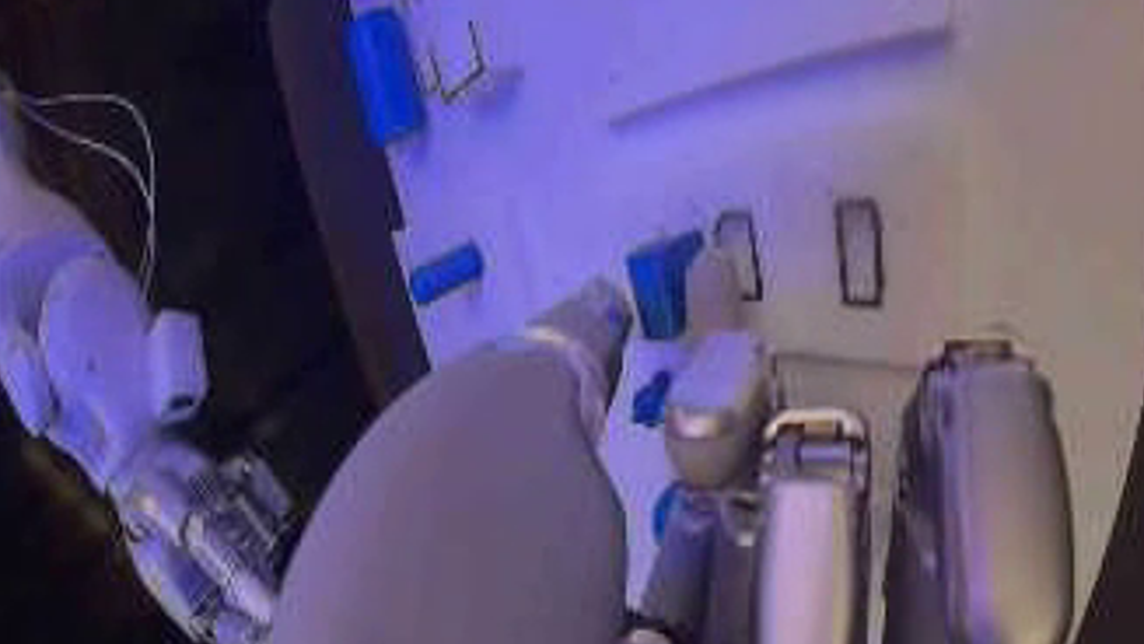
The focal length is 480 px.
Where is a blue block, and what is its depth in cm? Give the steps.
Location: (379, 47)
Endpoints: (369, 12), (400, 137)
Size in the image = √((400 - 369)² + (137 - 12)²) = 129 px
Actual size ≈ 5.8 cm
Depth = focal length × actual size / size in the image = 480 × 5.8 / 129 = 21.6 cm
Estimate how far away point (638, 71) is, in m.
0.136
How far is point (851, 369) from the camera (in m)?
0.130
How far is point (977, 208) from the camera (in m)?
0.092
